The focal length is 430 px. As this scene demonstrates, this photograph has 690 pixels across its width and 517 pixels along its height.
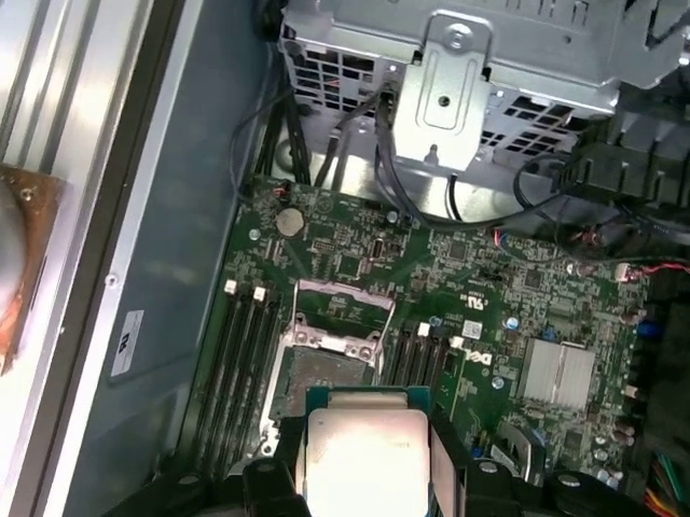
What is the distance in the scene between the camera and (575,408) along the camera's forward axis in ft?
0.964

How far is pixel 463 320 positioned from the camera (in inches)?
12.09

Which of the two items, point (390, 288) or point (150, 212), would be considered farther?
point (390, 288)

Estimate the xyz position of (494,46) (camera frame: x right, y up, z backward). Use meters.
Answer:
(0.084, 0.120, -0.236)

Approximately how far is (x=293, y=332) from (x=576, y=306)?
204mm

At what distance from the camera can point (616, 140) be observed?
241 millimetres

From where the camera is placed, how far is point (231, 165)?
0.902ft

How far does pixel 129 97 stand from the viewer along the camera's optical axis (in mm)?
163

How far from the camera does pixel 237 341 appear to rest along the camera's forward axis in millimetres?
304

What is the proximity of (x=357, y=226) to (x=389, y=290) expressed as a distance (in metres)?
0.052

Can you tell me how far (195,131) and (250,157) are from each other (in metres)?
0.118

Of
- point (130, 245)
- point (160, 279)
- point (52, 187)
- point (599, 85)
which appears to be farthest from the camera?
point (52, 187)

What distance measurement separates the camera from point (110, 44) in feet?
1.125

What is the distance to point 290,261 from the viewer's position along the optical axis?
0.310 m

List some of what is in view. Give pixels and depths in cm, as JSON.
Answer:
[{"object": "cpu cover", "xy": [343, 344], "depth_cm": 29.9}]

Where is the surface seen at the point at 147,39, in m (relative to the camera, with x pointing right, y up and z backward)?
(-0.076, 0.087, -0.164)

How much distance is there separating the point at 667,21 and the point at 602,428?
0.837 feet

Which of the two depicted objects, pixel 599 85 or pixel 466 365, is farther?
pixel 466 365
